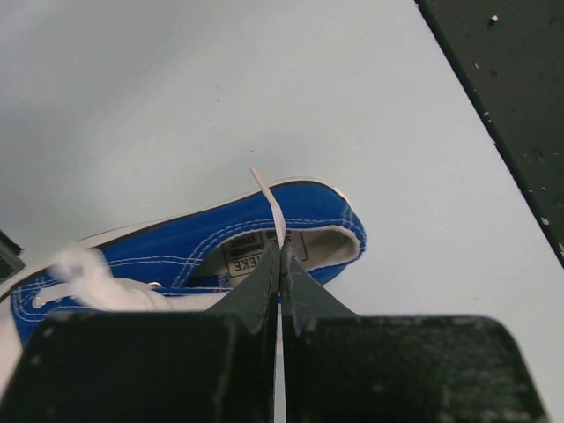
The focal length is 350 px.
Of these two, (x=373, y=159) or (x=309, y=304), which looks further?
(x=373, y=159)

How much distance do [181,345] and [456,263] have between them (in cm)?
22.6

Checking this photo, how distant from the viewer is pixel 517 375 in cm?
3.1

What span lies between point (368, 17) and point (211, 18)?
0.098m

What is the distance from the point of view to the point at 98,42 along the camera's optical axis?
8.62 inches

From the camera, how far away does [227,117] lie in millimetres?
220

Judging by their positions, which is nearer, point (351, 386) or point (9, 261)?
point (351, 386)

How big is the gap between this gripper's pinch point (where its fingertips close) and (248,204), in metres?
0.041

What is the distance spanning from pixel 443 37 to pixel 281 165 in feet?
0.417

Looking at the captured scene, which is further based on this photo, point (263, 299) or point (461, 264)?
point (461, 264)

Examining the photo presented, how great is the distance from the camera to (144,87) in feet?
0.723

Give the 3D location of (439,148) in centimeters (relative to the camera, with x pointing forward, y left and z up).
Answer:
(21.7, -9.8, 4.2)

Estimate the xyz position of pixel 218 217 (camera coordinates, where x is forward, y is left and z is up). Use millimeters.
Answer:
(176, 34, -2)

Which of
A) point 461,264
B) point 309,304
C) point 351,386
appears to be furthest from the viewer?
point 461,264

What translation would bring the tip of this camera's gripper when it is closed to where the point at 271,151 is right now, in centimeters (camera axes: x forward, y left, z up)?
(7.2, 0.7, 5.8)

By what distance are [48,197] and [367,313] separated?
22.8 centimetres

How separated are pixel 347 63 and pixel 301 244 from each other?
0.396ft

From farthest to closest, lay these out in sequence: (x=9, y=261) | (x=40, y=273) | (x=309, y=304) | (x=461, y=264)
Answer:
(x=461, y=264) > (x=40, y=273) > (x=9, y=261) > (x=309, y=304)

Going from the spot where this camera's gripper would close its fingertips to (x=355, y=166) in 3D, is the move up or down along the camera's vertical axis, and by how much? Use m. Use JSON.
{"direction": "up", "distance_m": 0.048}

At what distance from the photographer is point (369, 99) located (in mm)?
216

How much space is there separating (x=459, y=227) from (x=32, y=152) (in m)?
0.286

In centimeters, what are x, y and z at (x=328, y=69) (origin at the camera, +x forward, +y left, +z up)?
(21.5, -2.7, 9.1)

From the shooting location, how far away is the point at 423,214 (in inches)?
8.70

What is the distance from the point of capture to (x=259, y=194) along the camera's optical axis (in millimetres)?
189

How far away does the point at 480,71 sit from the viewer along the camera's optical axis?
210 mm

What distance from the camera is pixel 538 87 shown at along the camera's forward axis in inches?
8.22

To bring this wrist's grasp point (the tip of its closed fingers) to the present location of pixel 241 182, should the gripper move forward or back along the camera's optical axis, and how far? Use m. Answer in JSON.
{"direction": "forward", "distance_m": 0.074}
